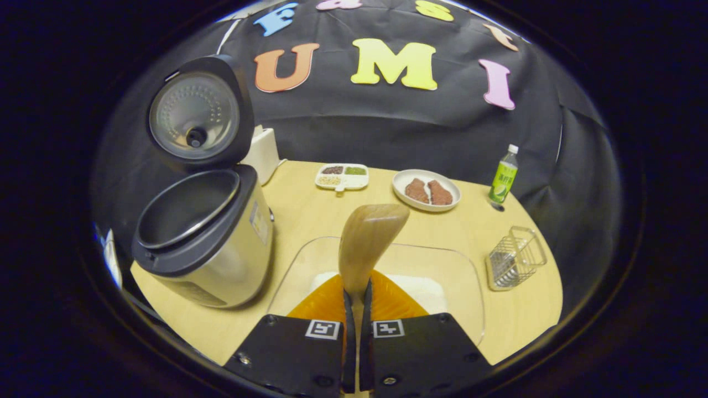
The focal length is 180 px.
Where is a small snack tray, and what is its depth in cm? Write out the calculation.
Position in the image: (340, 176)
Endpoints: (315, 177), (368, 177)
Apparent size = 368 - 315 = 53 px
Physical size ≈ 16.6 cm
Depth = focal length × physical size / apparent size = 180 × 16.6 / 53 = 56.4 cm
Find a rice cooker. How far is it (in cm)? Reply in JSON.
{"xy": [224, 227], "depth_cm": 14.3}
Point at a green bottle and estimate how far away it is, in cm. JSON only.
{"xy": [500, 180], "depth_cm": 38.1}
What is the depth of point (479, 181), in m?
0.670
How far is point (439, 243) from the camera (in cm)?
32.6
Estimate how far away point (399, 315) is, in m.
0.074
